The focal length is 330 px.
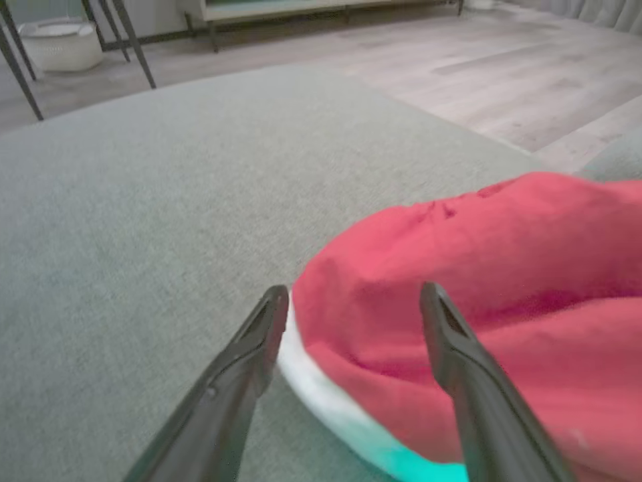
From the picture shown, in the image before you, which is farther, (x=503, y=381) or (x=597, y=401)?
(x=597, y=401)

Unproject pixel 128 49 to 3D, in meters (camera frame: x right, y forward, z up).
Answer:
(-0.968, 1.787, 0.963)

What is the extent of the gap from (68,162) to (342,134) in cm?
22.6

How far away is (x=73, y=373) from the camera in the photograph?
0.15m

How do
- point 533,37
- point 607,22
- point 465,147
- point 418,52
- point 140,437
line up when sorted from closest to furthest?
1. point 140,437
2. point 465,147
3. point 418,52
4. point 533,37
5. point 607,22

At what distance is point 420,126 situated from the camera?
324 millimetres

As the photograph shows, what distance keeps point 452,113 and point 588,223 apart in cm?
127.9

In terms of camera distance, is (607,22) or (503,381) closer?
(503,381)

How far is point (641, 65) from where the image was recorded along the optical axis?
5.804 feet

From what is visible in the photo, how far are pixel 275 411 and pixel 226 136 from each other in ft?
0.78

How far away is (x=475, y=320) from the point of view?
0.386ft

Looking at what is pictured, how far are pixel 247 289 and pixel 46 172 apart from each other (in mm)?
224

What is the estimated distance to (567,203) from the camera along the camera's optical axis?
109mm

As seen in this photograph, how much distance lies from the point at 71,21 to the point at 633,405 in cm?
225.1

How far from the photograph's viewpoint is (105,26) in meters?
1.69

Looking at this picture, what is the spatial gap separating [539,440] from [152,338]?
0.16 m

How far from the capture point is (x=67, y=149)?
30.3 centimetres

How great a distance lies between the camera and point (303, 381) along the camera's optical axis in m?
0.11

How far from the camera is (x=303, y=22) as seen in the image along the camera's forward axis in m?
2.22

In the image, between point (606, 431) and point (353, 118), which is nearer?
point (606, 431)

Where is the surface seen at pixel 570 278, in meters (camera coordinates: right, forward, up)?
(0.092, 0.113, -0.014)

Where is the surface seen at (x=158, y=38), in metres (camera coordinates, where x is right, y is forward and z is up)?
(-0.853, 1.867, 1.063)

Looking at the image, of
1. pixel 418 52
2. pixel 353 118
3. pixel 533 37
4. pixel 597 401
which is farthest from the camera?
pixel 533 37
